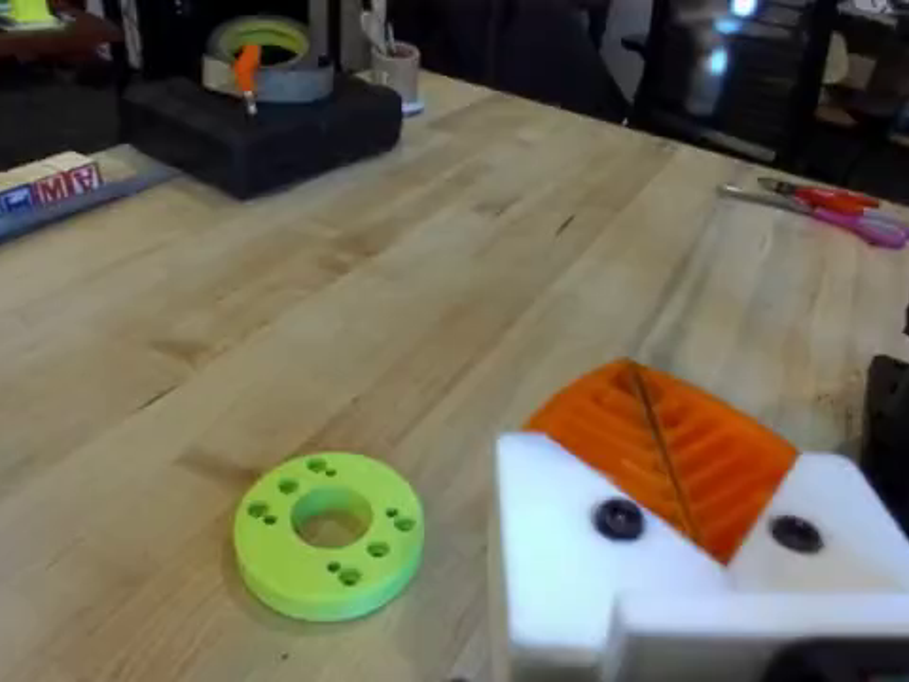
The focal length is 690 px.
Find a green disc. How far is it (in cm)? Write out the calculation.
Position in the image: (324, 584)
Edges: (233, 537), (423, 537)
Size in pixels = 423 - 233 = 190 px
Actual size: about 8.6 cm
Depth = focal length * actual size / size in pixels = 690 * 8.6 / 190 = 31.2 cm
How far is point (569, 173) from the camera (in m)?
0.777
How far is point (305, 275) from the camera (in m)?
0.535
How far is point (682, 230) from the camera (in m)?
0.686
